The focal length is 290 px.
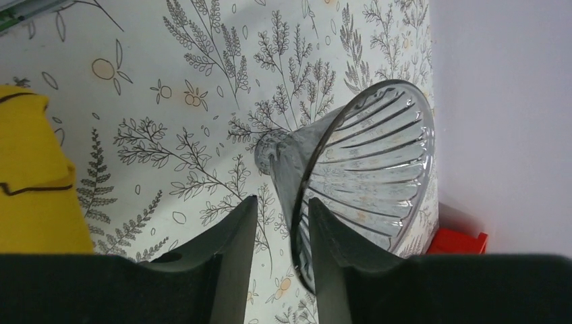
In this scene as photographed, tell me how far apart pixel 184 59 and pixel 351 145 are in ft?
0.372

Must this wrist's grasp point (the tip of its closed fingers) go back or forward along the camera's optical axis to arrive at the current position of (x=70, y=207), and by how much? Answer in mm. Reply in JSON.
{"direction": "back", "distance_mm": 55}

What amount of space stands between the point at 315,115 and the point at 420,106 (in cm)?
8.0

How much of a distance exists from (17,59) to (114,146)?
0.044 m

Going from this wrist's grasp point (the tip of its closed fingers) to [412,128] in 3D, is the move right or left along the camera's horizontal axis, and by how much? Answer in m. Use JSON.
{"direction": "right", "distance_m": 0.077}

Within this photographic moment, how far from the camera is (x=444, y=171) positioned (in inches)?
19.03

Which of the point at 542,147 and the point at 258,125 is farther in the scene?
the point at 542,147

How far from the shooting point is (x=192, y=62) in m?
0.146

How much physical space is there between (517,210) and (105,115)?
1.810ft

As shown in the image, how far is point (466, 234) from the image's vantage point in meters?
0.552

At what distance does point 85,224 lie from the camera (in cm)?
10.3

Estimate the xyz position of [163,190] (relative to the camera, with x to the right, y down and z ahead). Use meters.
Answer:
(-0.065, 0.013, 0.152)

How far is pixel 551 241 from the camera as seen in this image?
1.470 ft

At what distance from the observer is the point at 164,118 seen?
0.143 meters

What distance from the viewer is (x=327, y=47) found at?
0.706 feet

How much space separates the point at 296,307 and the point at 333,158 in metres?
0.159

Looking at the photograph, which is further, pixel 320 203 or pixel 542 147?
pixel 542 147

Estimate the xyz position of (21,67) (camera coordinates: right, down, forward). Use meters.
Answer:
(-0.095, -0.035, 0.103)

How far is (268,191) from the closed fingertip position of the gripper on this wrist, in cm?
6.0

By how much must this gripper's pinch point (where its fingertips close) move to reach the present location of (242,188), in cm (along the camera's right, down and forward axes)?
(-2.7, -0.3, 4.1)

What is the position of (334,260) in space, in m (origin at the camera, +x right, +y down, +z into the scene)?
(0.012, 0.024, 0.072)

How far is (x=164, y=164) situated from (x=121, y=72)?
0.155ft

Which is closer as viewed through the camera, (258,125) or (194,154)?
(194,154)

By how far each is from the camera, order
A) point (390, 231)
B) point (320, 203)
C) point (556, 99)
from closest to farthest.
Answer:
point (320, 203) → point (390, 231) → point (556, 99)

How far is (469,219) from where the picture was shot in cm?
52.6

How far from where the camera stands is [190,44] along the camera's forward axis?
14.3 cm

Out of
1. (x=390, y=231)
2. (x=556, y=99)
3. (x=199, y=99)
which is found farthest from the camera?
(x=556, y=99)
